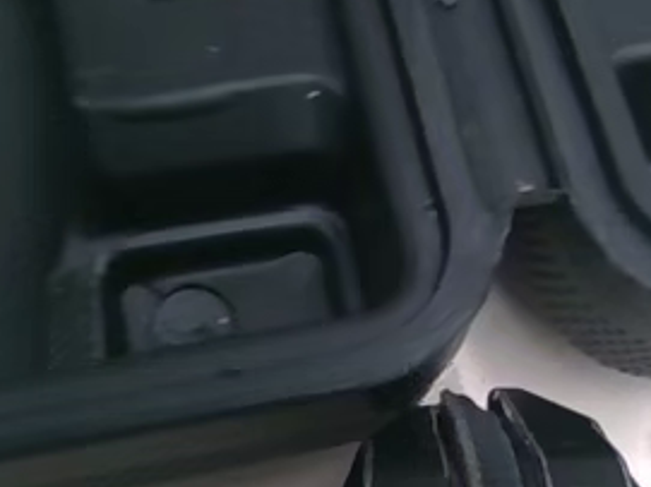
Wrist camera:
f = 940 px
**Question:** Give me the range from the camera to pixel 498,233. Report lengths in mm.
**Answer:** Approx. 88 mm.

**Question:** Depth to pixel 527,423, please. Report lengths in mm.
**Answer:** Approx. 78 mm.

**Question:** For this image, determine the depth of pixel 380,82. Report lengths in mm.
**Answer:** Approx. 97 mm.

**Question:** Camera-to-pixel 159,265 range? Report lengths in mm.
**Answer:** Approx. 100 mm.

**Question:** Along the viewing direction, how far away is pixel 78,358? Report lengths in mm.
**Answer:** Approx. 92 mm.

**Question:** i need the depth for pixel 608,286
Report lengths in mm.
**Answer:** Approx. 89 mm.

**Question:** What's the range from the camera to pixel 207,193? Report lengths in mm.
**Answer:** Approx. 102 mm.

